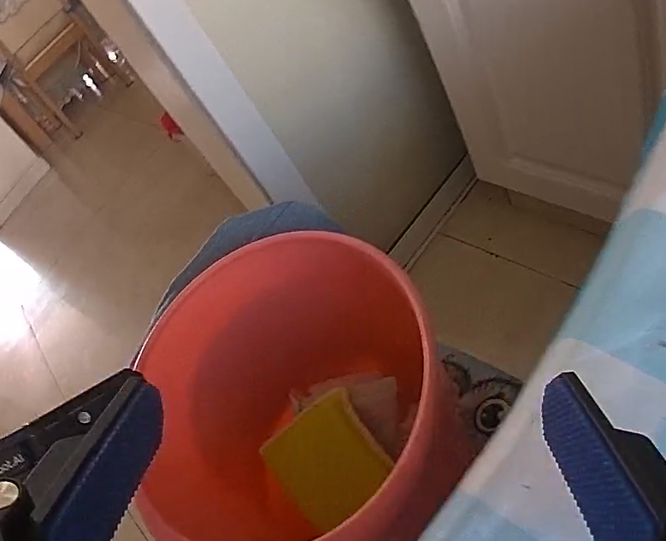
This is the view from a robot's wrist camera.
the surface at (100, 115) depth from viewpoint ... 223.9 cm
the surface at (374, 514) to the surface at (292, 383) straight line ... 24.1 cm
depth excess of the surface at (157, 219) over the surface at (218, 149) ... 77.7 cm
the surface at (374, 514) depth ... 22.3 cm
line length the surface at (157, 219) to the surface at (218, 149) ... 85.3 cm
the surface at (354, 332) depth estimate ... 41.1 cm
